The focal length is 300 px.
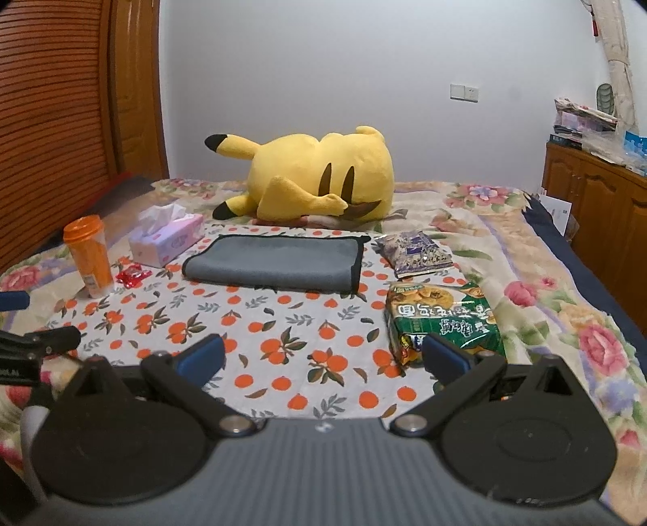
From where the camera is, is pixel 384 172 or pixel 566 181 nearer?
pixel 384 172

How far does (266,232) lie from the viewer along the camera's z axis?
25.84 inches

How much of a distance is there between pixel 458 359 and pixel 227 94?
1.972m

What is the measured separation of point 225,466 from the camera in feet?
0.138

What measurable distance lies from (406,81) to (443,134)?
36.9cm

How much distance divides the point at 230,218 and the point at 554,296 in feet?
2.662

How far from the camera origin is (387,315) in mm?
374

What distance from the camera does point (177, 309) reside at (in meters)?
0.404

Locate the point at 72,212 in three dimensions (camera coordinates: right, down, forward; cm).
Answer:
(-82.4, -17.3, 71.3)

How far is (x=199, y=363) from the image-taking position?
0.333 feet

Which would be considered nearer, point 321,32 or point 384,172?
point 384,172

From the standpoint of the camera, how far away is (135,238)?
0.504 meters

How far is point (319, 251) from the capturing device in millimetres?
541

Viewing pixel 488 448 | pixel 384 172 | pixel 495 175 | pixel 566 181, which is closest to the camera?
pixel 488 448

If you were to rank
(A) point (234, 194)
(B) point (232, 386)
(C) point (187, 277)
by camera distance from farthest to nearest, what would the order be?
(A) point (234, 194), (C) point (187, 277), (B) point (232, 386)

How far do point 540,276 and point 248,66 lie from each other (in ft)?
5.954

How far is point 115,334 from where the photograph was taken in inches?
13.46

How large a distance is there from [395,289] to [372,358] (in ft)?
0.326

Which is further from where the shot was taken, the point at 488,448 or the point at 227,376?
the point at 227,376

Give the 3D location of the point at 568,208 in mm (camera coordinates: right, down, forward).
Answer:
(1295, -296, 1173)

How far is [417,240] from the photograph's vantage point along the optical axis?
1.748 ft

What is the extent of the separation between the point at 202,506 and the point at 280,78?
1.876 metres

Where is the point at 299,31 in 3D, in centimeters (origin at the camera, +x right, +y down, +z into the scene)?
(-14.0, -135.0, 134.6)
